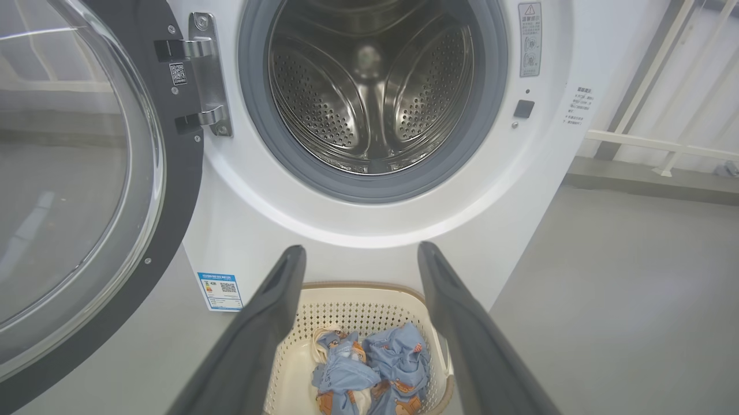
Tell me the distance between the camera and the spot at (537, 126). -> 378 mm
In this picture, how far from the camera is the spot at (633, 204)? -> 1132 mm
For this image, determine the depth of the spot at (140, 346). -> 510 mm
